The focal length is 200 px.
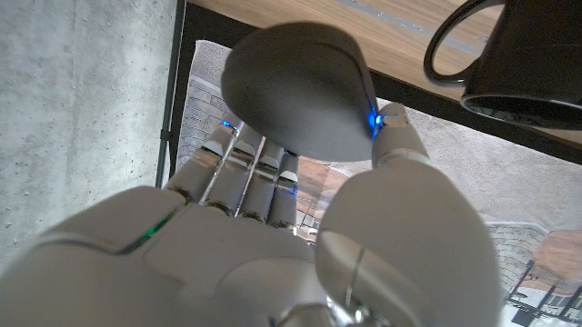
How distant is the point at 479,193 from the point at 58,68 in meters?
1.005

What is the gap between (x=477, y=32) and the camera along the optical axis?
26.8cm

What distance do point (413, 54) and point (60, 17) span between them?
0.629 metres

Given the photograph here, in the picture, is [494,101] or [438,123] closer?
[494,101]

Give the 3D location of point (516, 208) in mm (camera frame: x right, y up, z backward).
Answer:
(650, -105, -570)

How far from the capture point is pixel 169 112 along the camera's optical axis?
0.590m

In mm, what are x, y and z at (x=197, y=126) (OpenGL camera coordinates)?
(-239, 103, -540)

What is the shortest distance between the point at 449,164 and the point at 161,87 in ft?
2.930

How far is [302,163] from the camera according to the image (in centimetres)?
56.4

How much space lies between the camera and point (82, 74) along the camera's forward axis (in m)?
0.407

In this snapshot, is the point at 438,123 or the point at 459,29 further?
the point at 438,123

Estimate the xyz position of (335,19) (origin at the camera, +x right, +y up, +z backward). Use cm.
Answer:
(8.5, 24.3, -35.7)

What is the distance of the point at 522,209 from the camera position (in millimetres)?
569

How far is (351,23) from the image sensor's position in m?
0.350

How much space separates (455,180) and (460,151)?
76 millimetres

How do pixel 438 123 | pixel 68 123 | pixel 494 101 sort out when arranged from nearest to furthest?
pixel 494 101, pixel 68 123, pixel 438 123

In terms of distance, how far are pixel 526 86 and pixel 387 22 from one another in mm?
231

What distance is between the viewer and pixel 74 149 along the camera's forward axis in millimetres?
435

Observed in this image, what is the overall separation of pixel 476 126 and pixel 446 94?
0.439 feet

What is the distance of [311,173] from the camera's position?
569 mm

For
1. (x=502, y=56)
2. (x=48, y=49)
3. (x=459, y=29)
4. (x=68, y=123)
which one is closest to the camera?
(x=502, y=56)

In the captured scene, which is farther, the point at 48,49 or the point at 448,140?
the point at 448,140

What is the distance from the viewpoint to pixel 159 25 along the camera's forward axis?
56.3 centimetres
